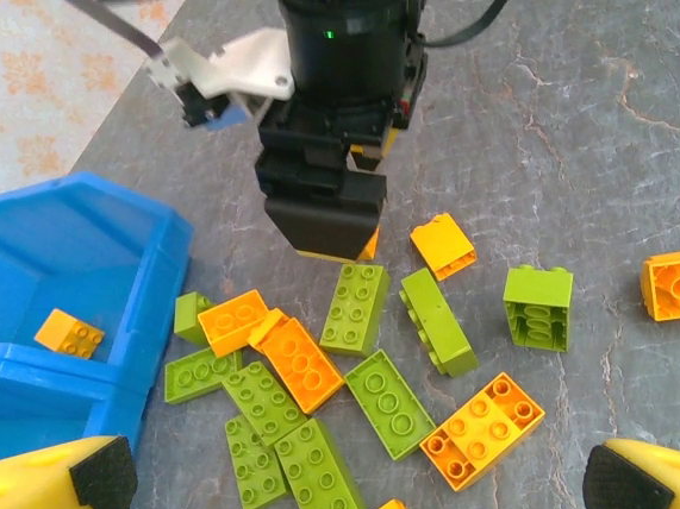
Sweeping the gripper from the image's right edge toward its left edge, which object does it meet first, the olive-green lego at (326, 492) or the orange lego at (480, 434)?
a. the orange lego
b. the olive-green lego
=> a
If I'm looking into the lens and want the olive-green lego at (326, 492) moved next to the orange lego at (480, 434), do I move it to my right or left?
a. right
b. left
=> b
